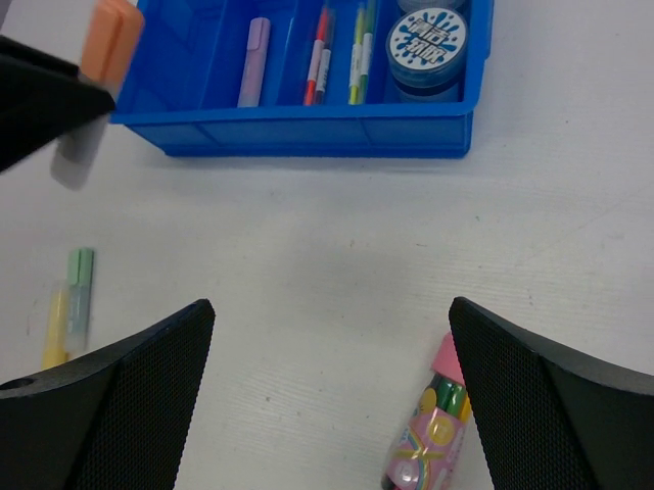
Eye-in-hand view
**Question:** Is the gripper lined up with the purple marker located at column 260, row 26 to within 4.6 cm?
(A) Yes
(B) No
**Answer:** (B)

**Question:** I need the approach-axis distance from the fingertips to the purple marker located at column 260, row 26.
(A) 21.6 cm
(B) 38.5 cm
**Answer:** (B)

